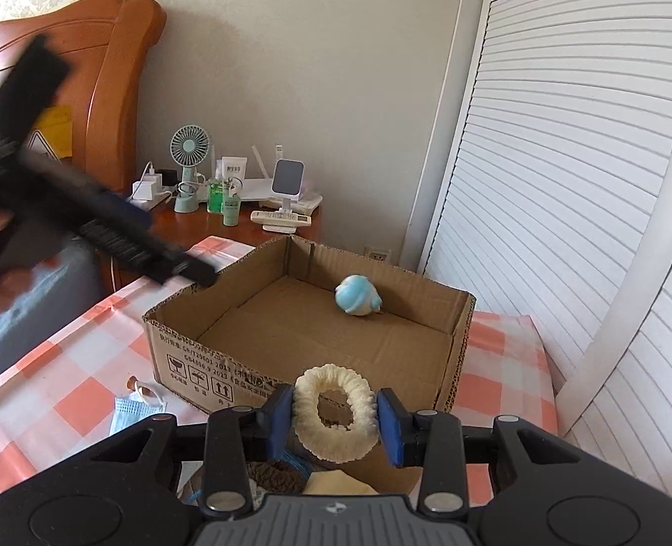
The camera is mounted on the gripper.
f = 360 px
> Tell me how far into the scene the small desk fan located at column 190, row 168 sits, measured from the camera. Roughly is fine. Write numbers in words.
Eighty-two centimetres.
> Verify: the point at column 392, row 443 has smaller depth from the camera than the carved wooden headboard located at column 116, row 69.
Yes.
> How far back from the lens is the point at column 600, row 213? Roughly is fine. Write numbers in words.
Thirty-nine centimetres.
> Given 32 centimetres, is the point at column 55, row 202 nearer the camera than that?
Yes.
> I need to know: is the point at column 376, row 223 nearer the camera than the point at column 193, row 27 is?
No.
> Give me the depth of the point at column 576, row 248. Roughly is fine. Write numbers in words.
Forty-four centimetres.
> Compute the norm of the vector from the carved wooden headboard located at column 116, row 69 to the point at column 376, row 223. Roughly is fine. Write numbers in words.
Eighty-seven centimetres.
